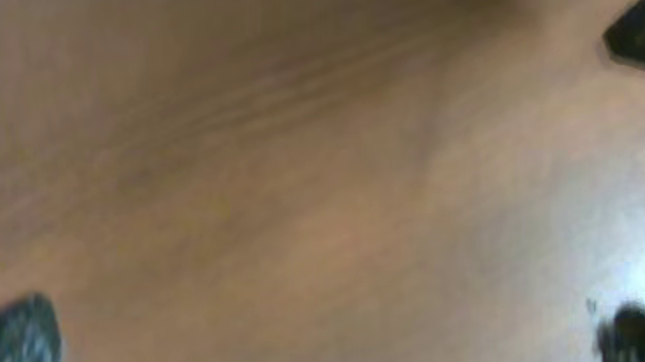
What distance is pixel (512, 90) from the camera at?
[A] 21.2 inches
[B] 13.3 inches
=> B
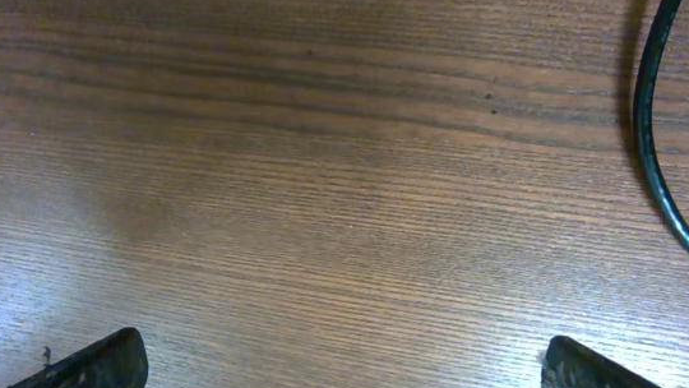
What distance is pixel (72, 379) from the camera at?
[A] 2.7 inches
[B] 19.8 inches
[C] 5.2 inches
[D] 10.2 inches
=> A
